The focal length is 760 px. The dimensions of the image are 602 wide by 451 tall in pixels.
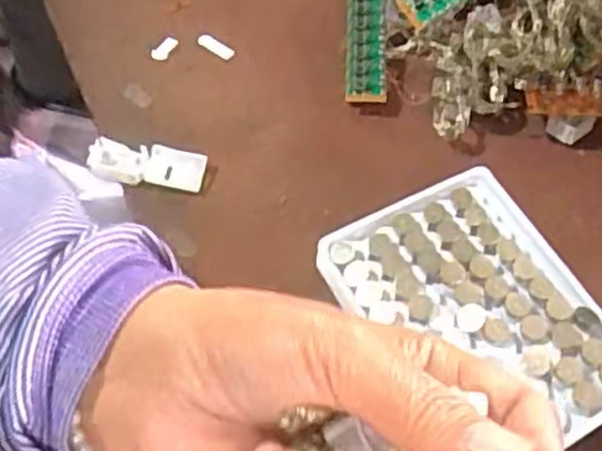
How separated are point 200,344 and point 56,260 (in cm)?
6.5

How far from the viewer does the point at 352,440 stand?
23.6cm

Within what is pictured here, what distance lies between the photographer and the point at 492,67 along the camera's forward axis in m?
0.401

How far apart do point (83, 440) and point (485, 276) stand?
0.568 ft

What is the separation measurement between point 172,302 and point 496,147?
0.218 m

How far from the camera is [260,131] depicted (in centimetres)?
41.5

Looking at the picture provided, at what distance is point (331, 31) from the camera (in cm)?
44.2

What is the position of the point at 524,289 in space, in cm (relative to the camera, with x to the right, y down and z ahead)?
(10.0, 2.9, 33.3)

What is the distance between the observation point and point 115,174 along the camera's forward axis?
0.398 metres

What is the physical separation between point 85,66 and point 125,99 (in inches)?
1.45

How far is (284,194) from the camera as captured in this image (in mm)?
385

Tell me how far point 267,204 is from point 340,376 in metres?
0.173

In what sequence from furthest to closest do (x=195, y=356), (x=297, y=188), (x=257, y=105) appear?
(x=257, y=105) > (x=297, y=188) > (x=195, y=356)

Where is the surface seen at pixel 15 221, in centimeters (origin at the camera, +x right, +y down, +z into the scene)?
(-10.0, -0.2, 28.9)

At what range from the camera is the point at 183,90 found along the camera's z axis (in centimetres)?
43.7

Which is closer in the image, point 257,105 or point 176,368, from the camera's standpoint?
point 176,368

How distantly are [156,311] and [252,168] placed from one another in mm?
156

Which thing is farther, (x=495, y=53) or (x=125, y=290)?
(x=495, y=53)

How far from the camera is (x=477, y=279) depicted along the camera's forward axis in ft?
1.107

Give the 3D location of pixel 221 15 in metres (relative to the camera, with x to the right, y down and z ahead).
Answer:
(-0.047, -0.128, 0.464)

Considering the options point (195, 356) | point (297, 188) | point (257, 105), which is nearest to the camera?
point (195, 356)

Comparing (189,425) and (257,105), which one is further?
(257,105)

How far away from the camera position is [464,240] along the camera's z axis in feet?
1.148
